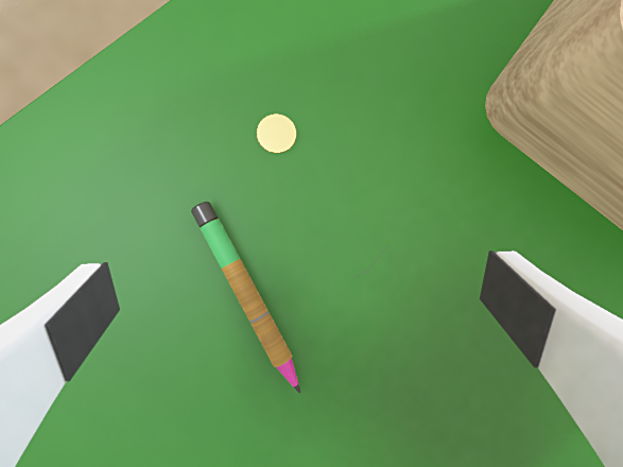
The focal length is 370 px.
### What's the length of the vector from the pen at pixel 245,291 to the surface at 474,65? In inches, please. Digits only.
7.2

### What's the as-the-crow-flies distance from the surface at 442,338 to the coin at pixel 276,134? In inches, please. Digits only.
5.6

### i need the depth for the pen at pixel 245,291
In inches, please. Digits only.
7.2

### What distance separates the coin at pixel 276,134 from the camera? In inches, please. Digits only.
7.7

### Can you tell how far the surface at 463,309 is from the camera? In inches, please. Digits only.
8.1

### Work out how far the surface at 442,338 is from the camera's viewpoint. In inches, please. Digits only.
8.1

